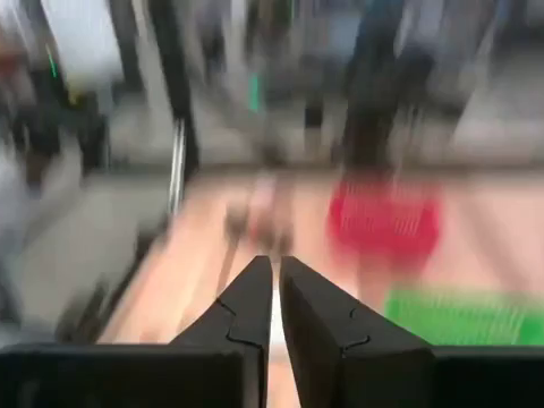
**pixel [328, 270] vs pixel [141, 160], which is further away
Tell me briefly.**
I think pixel [141, 160].

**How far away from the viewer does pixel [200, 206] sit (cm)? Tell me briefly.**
67.9 centimeters, roughly.

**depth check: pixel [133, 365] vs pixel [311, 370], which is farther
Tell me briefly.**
That would be pixel [311, 370].

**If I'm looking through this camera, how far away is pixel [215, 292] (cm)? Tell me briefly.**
Around 49.5 centimeters.

